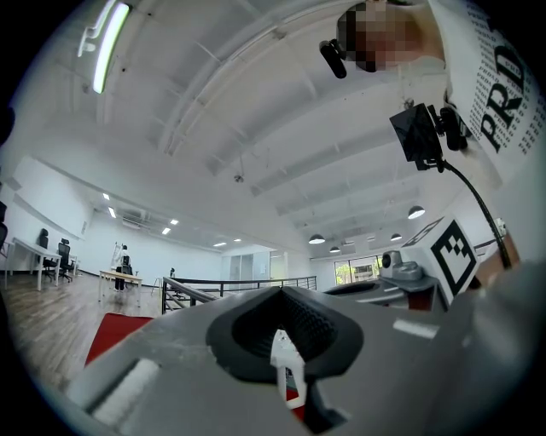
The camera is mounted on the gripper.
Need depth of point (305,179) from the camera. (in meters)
3.36 m
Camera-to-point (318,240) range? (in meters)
3.59 m
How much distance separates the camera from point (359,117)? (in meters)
1.71 m
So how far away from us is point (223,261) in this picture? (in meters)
6.20 m
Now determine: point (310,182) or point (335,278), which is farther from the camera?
point (335,278)
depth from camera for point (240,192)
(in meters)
3.49 m
